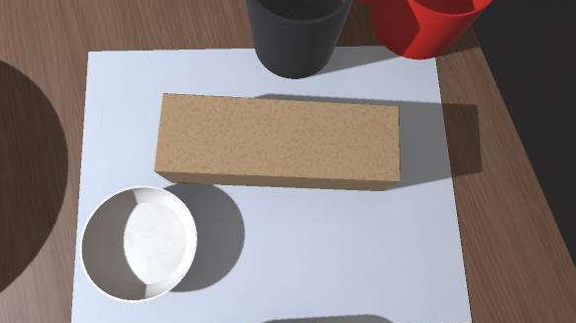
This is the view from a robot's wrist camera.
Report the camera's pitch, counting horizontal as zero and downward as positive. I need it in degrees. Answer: 78
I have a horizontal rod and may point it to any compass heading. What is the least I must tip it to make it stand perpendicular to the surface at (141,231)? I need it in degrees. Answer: 90
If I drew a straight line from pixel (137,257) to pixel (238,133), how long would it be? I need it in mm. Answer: 139
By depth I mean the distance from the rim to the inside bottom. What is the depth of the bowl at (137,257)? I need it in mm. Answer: 21
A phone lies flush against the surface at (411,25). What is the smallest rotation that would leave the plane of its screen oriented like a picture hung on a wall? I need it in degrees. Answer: 1
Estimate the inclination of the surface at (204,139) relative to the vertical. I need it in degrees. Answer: 90
